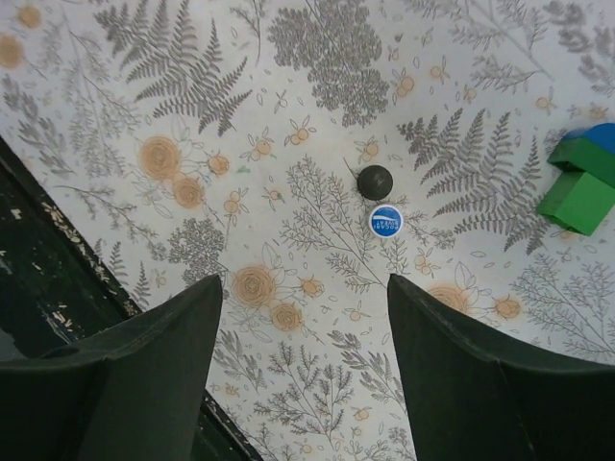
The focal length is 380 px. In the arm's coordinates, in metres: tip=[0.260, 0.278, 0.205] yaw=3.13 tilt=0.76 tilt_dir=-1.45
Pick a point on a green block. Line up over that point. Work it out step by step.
Green block: at (577, 187)
Going straight down, the gripper lands at: (333, 230)
Offset right in the image ≈ 0.184 m
Offset up in the image ≈ 0.038 m
Image right, in the arm's axes = (cos(yaw), sin(yaw)) = (cos(3.13), sin(3.13)) = (-1.000, 0.012)
Image up, in the arm's axes = (-sin(yaw), cos(yaw)) = (-0.012, -1.000)
Move = offset right × image right + offset up × image up = 0.184 × (-1.000, 0.012) + 0.038 × (-0.012, -1.000) = (-0.184, -0.036) m
Target = tip + move = (0.260, 0.278) + (-0.184, -0.036) = (0.076, 0.242) m
Distance to move = √((-0.184)² + (-0.036)²) = 0.187 m
Lined up to begin with (within 0.02 m)? 0.187 ≥ 0.02, so no
